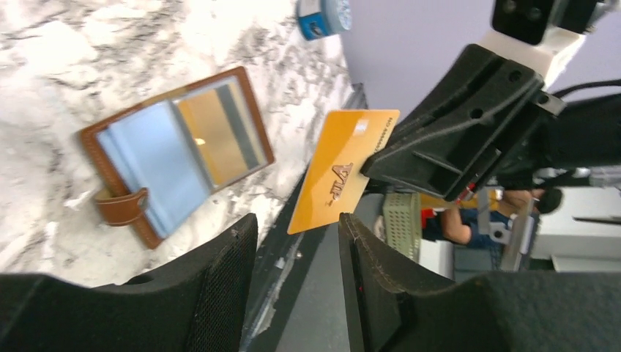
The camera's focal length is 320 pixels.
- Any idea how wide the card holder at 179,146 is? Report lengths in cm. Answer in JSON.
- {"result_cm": 9.9}
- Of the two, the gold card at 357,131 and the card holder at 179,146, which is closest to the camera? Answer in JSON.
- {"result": "gold card"}
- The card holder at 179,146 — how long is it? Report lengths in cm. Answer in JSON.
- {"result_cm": 15.5}
